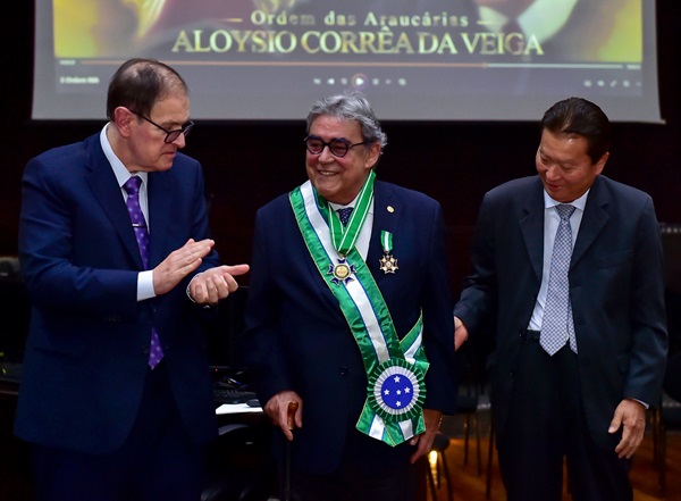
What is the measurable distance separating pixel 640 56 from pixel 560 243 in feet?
11.2

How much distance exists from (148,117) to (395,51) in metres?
3.43

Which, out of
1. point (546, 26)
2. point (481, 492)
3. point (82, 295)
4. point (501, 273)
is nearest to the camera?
point (82, 295)

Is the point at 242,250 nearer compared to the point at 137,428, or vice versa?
the point at 137,428

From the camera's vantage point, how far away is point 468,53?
19.8 ft

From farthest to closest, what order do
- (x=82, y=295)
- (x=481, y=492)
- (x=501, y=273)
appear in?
(x=481, y=492) > (x=501, y=273) > (x=82, y=295)

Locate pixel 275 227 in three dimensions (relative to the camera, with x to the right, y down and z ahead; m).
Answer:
(-0.17, -0.06, 2.92)

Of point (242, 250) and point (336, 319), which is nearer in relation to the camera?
point (336, 319)

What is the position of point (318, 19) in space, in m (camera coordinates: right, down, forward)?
(-0.12, -1.24, 5.98)

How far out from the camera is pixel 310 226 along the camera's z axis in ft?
9.48

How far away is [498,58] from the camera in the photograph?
6.07 m

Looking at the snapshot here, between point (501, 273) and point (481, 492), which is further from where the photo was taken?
point (481, 492)

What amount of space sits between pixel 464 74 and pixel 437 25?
12.0 inches

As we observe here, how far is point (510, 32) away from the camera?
6055 mm

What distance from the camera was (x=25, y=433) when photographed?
276cm

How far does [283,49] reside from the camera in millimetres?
5977

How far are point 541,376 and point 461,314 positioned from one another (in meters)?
0.29

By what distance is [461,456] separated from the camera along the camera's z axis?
561 centimetres

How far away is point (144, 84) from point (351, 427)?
102 cm

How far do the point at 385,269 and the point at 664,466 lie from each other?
2540mm

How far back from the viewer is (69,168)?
277 cm

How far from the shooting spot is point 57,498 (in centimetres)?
275

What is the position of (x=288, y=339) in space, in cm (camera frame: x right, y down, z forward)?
(-13, 23, 290)
